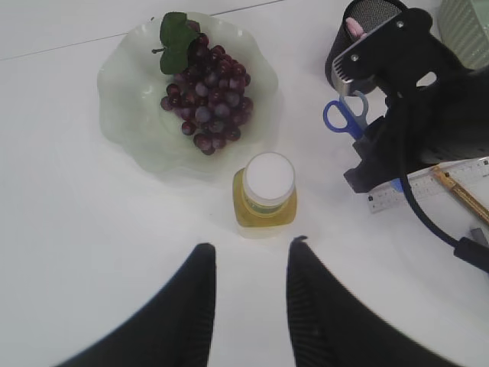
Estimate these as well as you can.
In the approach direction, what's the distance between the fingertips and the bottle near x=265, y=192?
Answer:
0.153 m
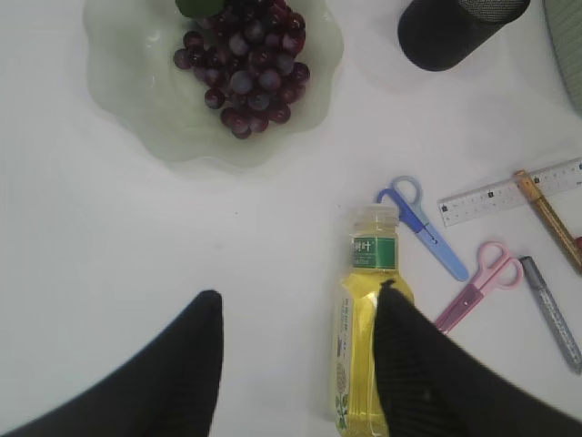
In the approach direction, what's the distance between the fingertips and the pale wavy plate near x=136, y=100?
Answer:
0.303 m
